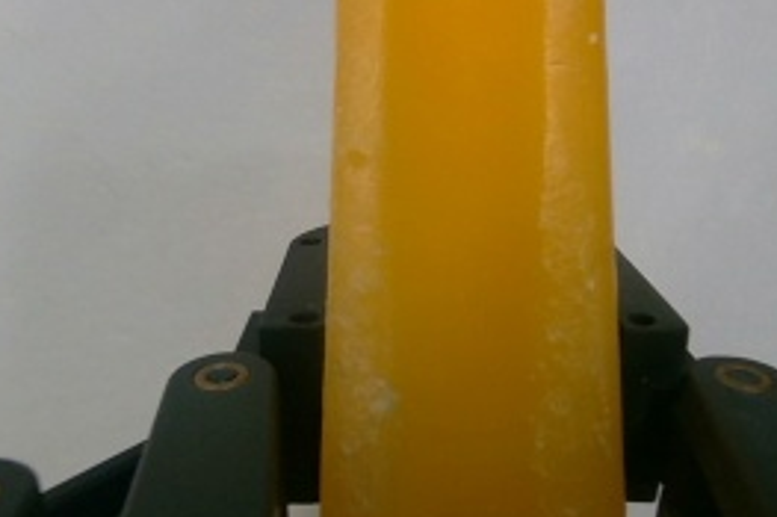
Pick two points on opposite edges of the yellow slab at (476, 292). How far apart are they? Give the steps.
Real span ≈ 3.3 cm
Edge pixels: (329, 292), (613, 292)
Span in the image = 613 − 329 = 284 px
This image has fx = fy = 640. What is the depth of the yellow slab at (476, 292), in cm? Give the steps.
Depth = focal length × real span ÷ span in the image = 640 × 3.3 ÷ 284 = 7.4 cm
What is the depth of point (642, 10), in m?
0.187
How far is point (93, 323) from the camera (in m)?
0.155
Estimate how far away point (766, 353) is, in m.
0.171
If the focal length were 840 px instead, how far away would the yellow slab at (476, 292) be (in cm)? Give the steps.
Depth = focal length × real span ÷ span in the image = 840 × 3.3 ÷ 284 = 9.8 cm
